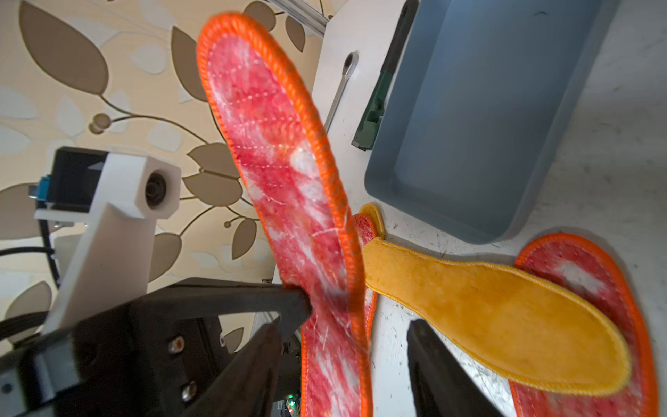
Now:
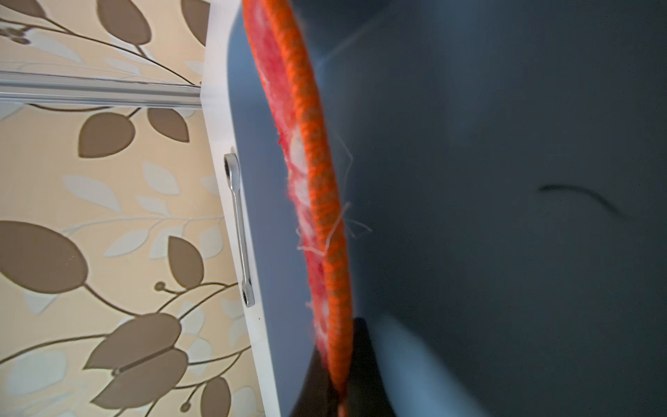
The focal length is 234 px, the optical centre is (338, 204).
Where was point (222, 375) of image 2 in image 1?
[255, 221]
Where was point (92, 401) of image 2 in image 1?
[182, 178]
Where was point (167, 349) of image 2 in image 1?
[233, 178]
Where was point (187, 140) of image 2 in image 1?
[301, 50]
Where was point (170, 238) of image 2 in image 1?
hidden
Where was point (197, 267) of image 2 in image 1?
hidden
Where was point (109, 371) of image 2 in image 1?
[198, 167]
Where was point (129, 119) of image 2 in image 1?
[275, 16]
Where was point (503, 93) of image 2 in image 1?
out of view
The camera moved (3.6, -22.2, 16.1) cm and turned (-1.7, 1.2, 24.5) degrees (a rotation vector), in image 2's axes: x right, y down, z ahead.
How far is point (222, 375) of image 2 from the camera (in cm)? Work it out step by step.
Same point in image 1: (255, 221)
Lens distortion: small, but non-square pixels can throw off triangulation
Depth ≈ 50.5 cm
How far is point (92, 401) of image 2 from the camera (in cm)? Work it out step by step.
Same point in image 1: (182, 178)
Lens distortion: small, but non-square pixels can throw off triangulation
Depth ≈ 39.5 cm
